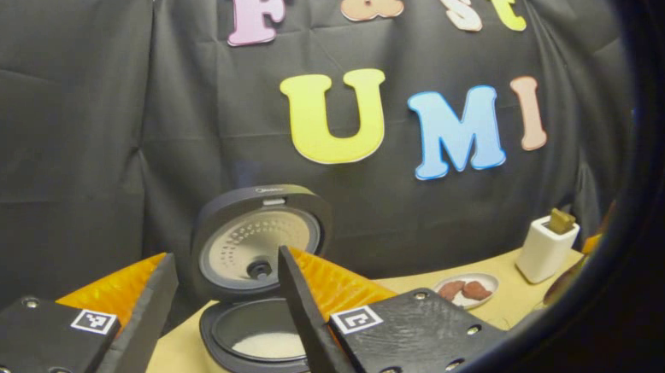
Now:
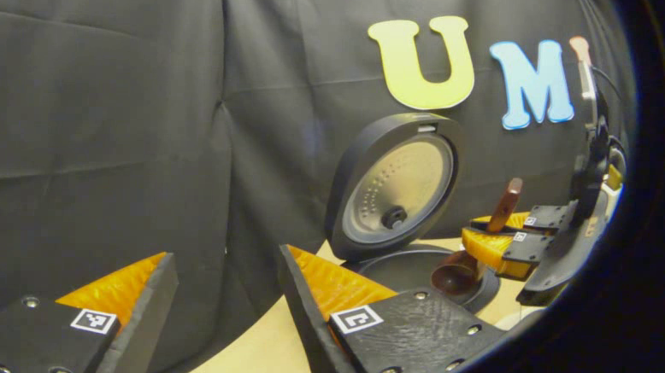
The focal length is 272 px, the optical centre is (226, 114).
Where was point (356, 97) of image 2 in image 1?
[262, 151]
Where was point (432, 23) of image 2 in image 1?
[347, 77]
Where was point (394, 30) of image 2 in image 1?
[306, 85]
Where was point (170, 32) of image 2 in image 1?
[92, 79]
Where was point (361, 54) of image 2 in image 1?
[271, 108]
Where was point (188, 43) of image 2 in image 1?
[109, 90]
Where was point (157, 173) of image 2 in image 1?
[70, 211]
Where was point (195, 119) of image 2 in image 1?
[109, 163]
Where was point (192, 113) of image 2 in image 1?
[107, 157]
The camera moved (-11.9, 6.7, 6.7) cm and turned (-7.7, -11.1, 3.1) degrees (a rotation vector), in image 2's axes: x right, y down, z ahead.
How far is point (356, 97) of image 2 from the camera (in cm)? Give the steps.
Match in image 1: (262, 151)
Lens distortion: too large to triangulate
Estimated depth ≈ 80.5 cm
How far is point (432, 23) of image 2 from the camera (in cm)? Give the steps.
Match in image 1: (347, 77)
Lens distortion: too large to triangulate
Estimated depth ≈ 66.2 cm
